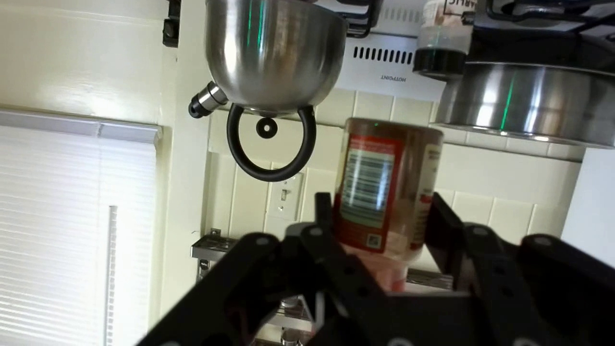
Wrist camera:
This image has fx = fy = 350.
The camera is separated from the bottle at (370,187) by 140 millimeters.
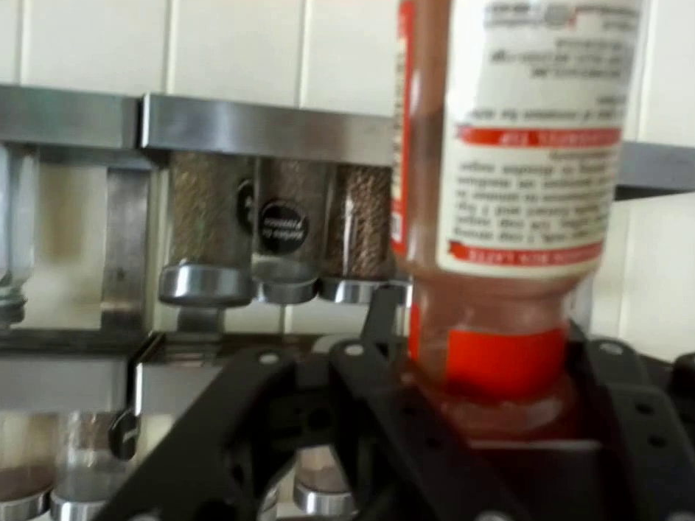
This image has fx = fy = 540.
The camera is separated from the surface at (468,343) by 113 millimeters.
